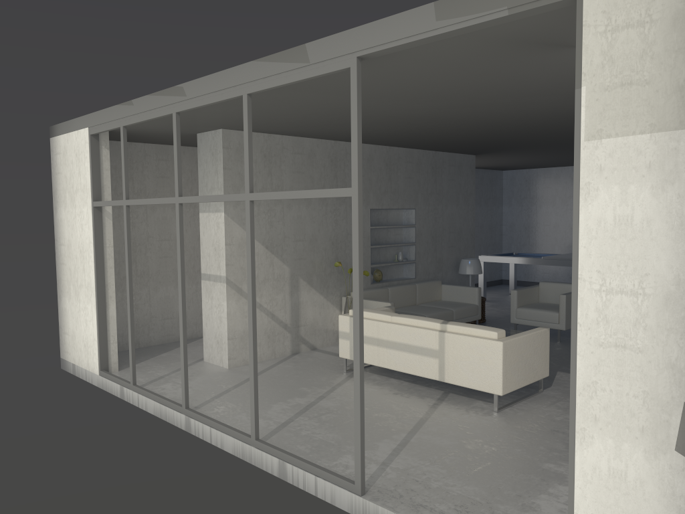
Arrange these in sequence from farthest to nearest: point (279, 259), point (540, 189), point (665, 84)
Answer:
point (540, 189) → point (279, 259) → point (665, 84)

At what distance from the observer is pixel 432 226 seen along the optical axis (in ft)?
28.3

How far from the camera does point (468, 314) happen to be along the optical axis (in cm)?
786

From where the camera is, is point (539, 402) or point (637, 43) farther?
point (539, 402)

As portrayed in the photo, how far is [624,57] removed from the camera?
7.32 feet

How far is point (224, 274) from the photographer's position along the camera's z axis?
620 centimetres

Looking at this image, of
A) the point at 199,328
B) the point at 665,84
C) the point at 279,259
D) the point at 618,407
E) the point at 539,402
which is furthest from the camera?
the point at 199,328

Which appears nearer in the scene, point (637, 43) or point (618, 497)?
point (637, 43)

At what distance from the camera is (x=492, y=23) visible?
2673 mm

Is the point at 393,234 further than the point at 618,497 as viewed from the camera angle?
Yes

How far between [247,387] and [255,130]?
2.63 metres

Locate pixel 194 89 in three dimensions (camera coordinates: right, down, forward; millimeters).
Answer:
(-1104, -1248, 4419)

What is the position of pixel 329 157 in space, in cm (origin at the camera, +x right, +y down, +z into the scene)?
(-16, -120, 714)

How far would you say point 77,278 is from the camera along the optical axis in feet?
20.7

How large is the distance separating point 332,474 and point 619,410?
1852 millimetres

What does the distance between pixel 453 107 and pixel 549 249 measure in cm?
813

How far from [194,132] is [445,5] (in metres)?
4.12

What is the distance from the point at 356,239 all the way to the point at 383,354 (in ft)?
8.38

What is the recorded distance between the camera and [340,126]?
6036 millimetres

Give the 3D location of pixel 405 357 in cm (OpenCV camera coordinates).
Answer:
(57, 92, 544)

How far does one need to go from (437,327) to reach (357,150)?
7.99 ft

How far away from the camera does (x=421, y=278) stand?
8.48 m

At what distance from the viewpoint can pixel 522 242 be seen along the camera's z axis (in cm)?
1273
